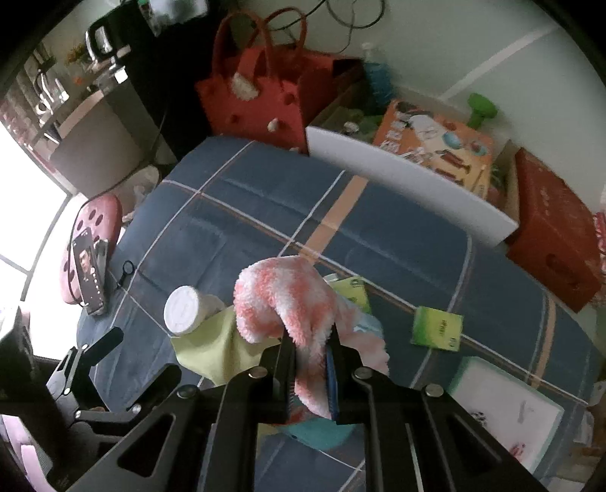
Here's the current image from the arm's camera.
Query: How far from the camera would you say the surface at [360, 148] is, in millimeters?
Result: Roughly 346 mm
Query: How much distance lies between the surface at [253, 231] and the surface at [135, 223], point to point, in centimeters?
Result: Roughly 26.7 cm
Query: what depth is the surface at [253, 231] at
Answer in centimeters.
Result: Roughly 33.1 cm
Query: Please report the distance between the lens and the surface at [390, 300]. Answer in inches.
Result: Roughly 11.1 in
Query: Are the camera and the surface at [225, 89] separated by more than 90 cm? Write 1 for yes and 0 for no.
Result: 0
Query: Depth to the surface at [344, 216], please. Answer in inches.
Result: Roughly 13.0 in
